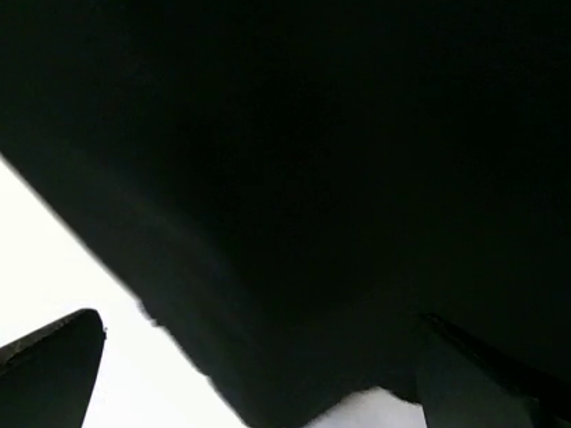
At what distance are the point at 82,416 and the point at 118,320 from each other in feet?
0.475

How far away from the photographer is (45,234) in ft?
0.996

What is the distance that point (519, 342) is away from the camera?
0.196m

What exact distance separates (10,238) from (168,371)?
135mm

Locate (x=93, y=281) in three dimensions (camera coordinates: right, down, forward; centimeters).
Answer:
(-10.1, 3.6, 28.3)

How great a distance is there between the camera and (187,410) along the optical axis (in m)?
0.247

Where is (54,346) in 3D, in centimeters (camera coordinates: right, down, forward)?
(-5.1, 2.9, 11.7)

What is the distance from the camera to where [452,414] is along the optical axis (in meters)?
0.113

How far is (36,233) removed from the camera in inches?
12.06

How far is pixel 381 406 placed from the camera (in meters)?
0.215

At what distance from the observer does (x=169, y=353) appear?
257 mm

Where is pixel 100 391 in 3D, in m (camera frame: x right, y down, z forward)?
(-0.094, 0.090, 0.267)

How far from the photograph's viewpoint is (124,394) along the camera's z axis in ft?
0.858

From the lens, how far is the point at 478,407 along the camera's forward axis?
3.86 inches
